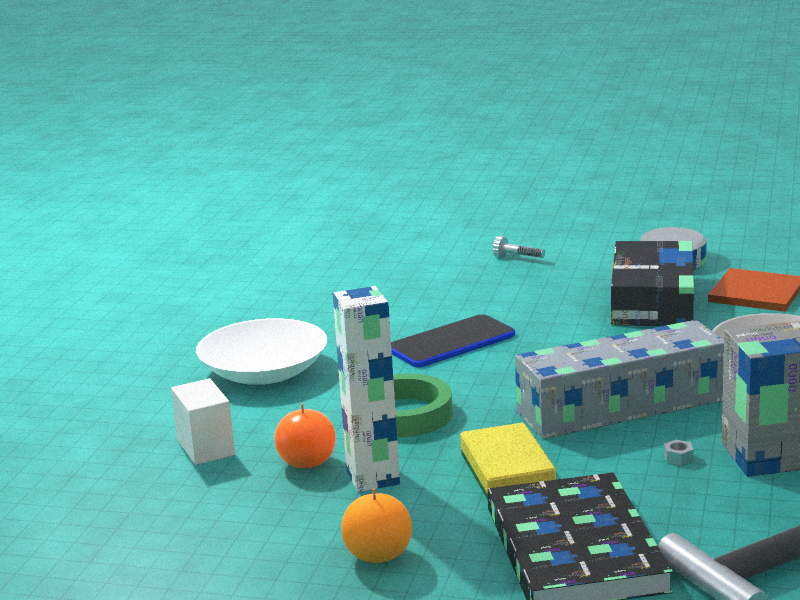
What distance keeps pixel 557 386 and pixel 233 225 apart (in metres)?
0.813

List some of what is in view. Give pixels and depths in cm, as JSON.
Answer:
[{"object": "nut", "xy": [678, 452], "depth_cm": 147.0}, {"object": "box", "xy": [619, 378], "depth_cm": 154.4}]

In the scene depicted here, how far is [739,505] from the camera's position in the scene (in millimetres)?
1398

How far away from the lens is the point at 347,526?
4.344ft

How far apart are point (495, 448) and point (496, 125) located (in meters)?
1.225

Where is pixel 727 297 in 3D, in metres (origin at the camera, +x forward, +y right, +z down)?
(1.831, 0.392, -0.003)

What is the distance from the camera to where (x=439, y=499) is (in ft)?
4.723

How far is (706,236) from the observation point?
6.740 ft

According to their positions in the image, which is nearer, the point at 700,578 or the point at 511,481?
the point at 700,578

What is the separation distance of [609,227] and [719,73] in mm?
870

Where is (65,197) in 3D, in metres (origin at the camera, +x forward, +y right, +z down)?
(2.376, -0.519, -0.159)

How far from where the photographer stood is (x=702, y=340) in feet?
5.181

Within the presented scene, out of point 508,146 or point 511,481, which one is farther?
point 508,146

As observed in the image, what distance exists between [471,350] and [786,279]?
41.8cm

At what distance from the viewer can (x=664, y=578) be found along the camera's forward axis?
4.163 ft

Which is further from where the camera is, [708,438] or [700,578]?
[708,438]

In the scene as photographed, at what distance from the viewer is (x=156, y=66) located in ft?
10.408

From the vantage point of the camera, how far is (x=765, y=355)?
4.600ft
